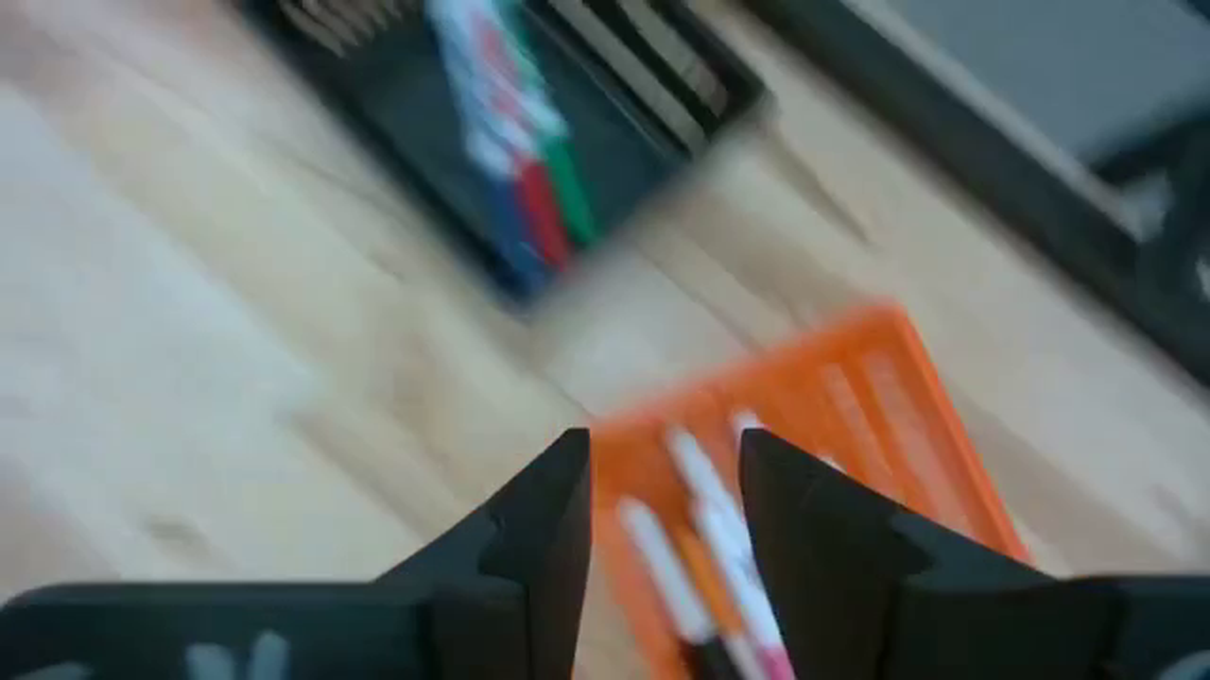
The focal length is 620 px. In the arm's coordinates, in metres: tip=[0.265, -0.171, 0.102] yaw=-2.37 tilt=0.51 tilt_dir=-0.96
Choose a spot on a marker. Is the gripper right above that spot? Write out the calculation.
Marker: pixel (636, 510)
Going straight down, the gripper lands at: (608, 439)
Gap right in the picture ≈ 0.010 m
Gap up in the picture ≈ -0.025 m
Picture right, in the arm's axes = (cos(yaw), sin(yaw)) = (cos(-2.37), sin(-2.37)) = (-0.717, -0.697)
Picture up, in the arm's axes = (-sin(yaw), cos(yaw)) = (0.697, -0.717)
Move = gap right × picture right + gap up × picture up = 0.010 × (-0.717, -0.697) + (-0.025) × (0.697, -0.717) = (-0.025, 0.011) m
New position = tip + move = (0.265, -0.171) + (-0.025, 0.011) = (0.240, -0.160) m
Distance to move = √((-0.025)² + 0.011²) = 0.027 m
Lined up (within 0.02 m)? 0.027 ≥ 0.02, so no
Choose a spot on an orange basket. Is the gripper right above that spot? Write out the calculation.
Orange basket: pixel (842, 390)
Going straight down, the gripper lands at: (608, 439)
Gap right in the picture ≈ 0.084 m
Gap up in the picture ≈ 0.017 m
Picture right, in the arm's axes = (cos(yaw), sin(yaw)) = (cos(-2.37), sin(-2.37)) = (-0.717, -0.697)
Picture up, in the arm's axes = (-sin(yaw), cos(yaw)) = (0.697, -0.717)
Move = gap right × picture right + gap up × picture up = 0.084 × (-0.717, -0.697) + 0.017 × (0.697, -0.717) = (-0.048, -0.071) m
New position = tip + move = (0.265, -0.171) + (-0.048, -0.071) = (0.217, -0.242) m
Distance to move = √((-0.048)² + (-0.071)²) = 0.086 m
Lined up (within 0.02 m)? 0.086 ≥ 0.02, so no
